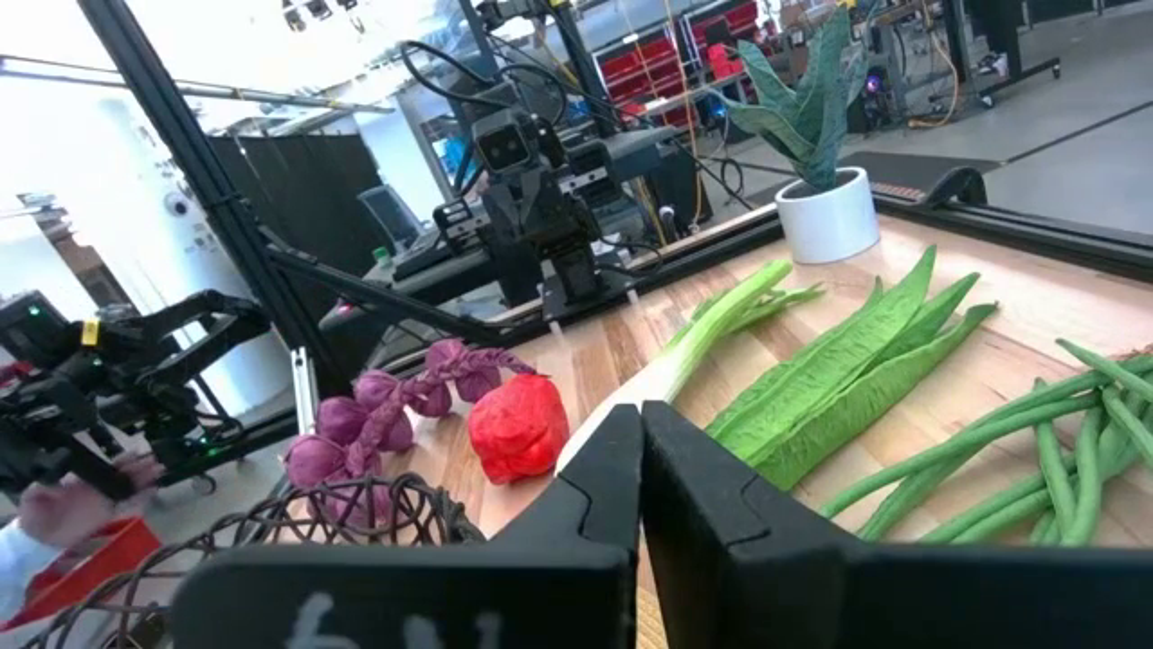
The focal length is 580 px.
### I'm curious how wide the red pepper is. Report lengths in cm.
about 7.7 cm

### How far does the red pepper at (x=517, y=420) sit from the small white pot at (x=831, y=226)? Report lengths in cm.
about 40.0 cm

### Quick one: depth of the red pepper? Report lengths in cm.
about 44.9 cm

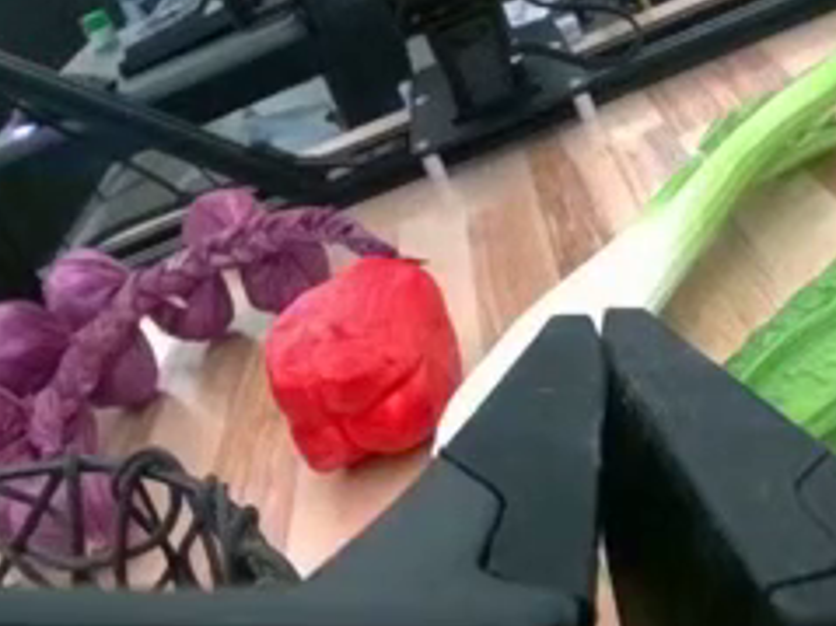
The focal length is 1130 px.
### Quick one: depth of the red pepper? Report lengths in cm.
about 44.8 cm

